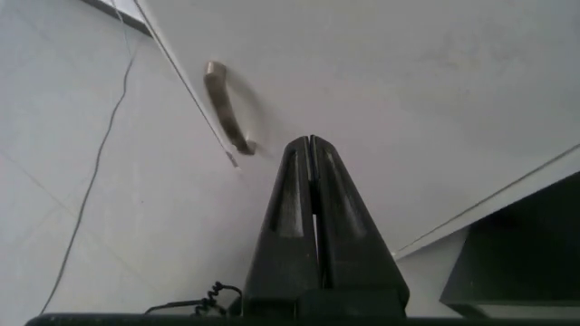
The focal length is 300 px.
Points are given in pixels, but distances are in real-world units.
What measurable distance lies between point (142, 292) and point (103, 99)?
2.562 ft

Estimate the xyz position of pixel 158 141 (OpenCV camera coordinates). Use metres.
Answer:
(-0.469, -0.075, 1.061)

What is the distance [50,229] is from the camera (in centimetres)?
101.6

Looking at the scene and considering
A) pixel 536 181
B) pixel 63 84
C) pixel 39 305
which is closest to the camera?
pixel 536 181

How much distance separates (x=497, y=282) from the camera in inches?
23.97

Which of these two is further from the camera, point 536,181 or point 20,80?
point 20,80

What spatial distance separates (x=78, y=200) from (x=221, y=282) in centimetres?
62.1

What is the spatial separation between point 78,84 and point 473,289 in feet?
5.164

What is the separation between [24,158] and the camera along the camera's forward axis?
3.781 ft

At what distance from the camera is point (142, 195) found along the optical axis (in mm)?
1008

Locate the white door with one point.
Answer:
(408, 81)

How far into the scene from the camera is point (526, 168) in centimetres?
25.8

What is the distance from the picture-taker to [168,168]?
101.0 centimetres

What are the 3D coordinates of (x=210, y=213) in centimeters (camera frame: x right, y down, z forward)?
(-24.8, 16.2, 93.9)

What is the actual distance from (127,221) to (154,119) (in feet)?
1.237

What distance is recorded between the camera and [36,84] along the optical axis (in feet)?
4.255

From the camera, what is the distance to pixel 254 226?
2.938 ft
